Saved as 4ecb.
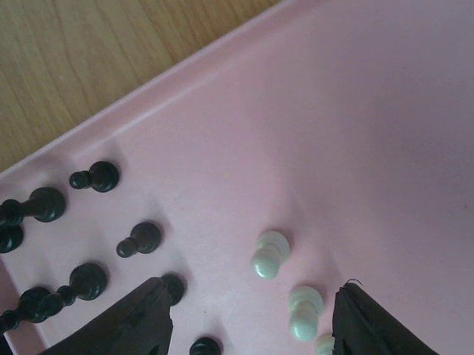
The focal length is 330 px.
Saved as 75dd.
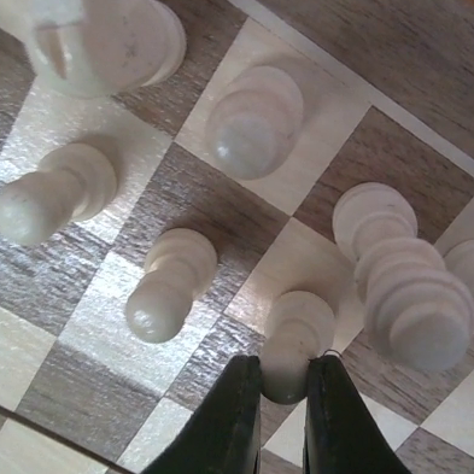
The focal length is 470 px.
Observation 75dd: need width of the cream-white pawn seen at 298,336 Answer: 0.5 in.
